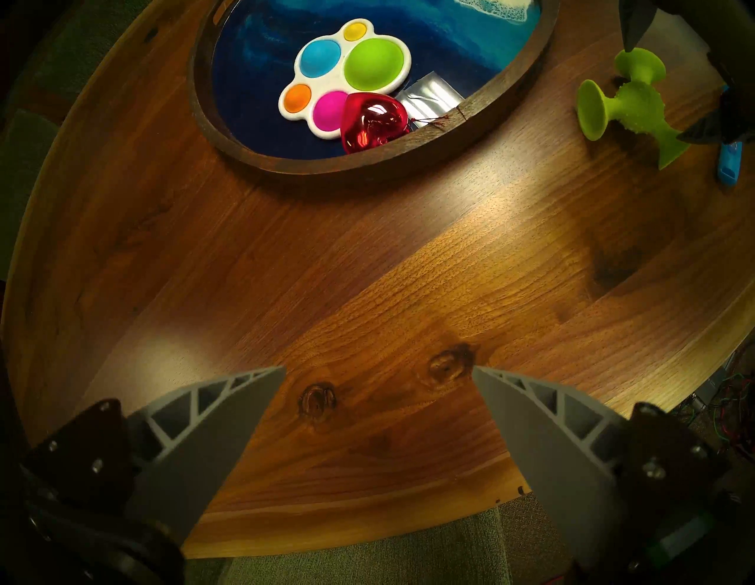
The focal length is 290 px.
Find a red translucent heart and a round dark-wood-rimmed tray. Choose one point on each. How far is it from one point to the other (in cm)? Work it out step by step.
Red translucent heart: at (373, 120), depth: about 23.6 cm
Round dark-wood-rimmed tray: at (441, 139), depth: about 21.5 cm
Difference across the image: about 6.1 cm
Depth difference = 23.6 - 21.5 = 2.1 cm
Total distance = sqrt(difference across the image^2 + depth difference^2) = sqrt(6.1^2 + 2.1^2) = 6.5 cm
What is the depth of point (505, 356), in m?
0.246
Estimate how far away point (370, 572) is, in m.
0.264
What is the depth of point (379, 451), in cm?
27.9
